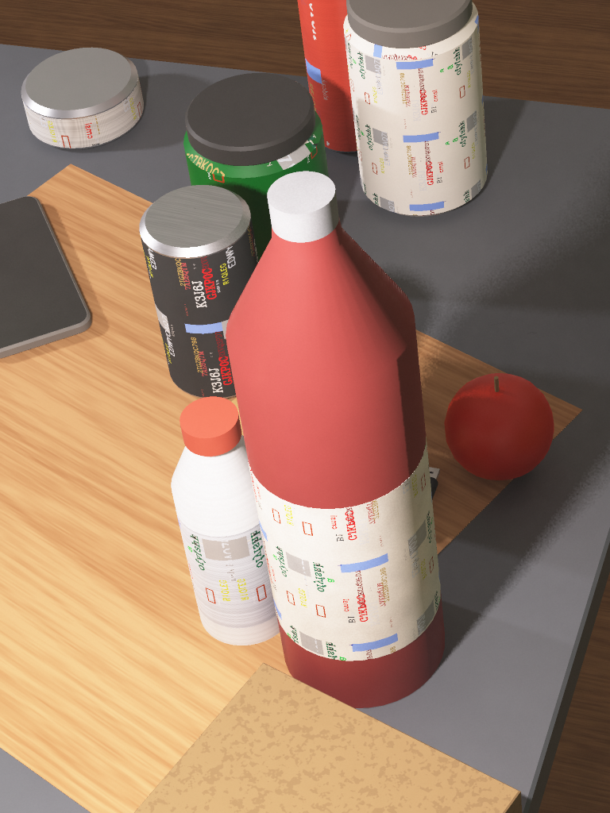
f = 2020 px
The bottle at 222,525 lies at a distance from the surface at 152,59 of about 1.88 m.
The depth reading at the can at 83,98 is 1.43 m.
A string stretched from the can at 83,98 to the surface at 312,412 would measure 0.59 m.
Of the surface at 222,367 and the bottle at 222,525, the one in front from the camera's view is the bottle at 222,525.
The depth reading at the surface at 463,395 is 1.15 m.
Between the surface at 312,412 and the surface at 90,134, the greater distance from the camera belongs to the surface at 90,134.
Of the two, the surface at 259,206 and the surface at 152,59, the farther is the surface at 152,59.
